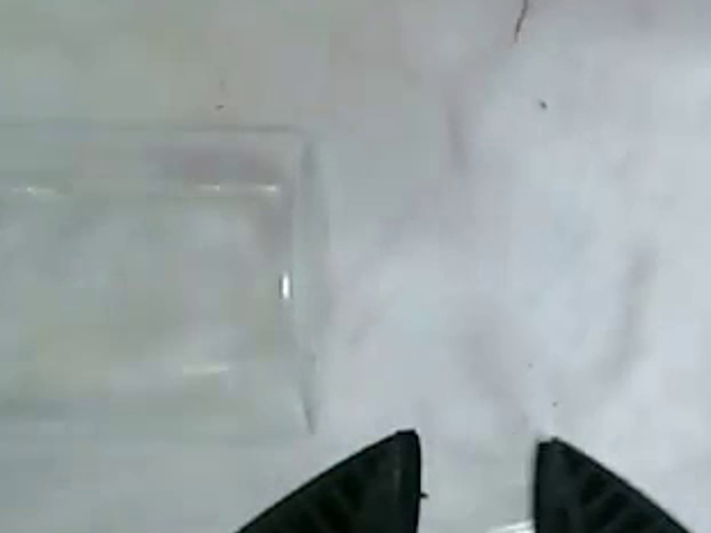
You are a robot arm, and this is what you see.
[request] Estimate how far from the lens the spot at [414, 250] is.
[reply] The camera is separated from the spot at [414, 250] by 17.2 centimetres.
[request] I'd like the distance from the camera to the spot at [129, 428].
[reply] The distance between the camera and the spot at [129, 428] comes out to 17.7 centimetres.
[request] So how far away from us is the spot at [325, 225] in this picture?
[reply] The camera sees the spot at [325, 225] at a depth of 17.3 centimetres.
[request] The spot at [325, 225] from the spot at [414, 250], distance?
[reply] The direct distance between the spot at [325, 225] and the spot at [414, 250] works out to 1.5 centimetres.
[request] the depth at the spot at [684, 170]?
[reply] The distance between the lens and the spot at [684, 170] is 17.0 centimetres.
[request] How far are the spot at [72, 211] and the spot at [684, 170] from each other?
[reply] Measured in 3D, the distance from the spot at [72, 211] to the spot at [684, 170] is 10.0 centimetres.
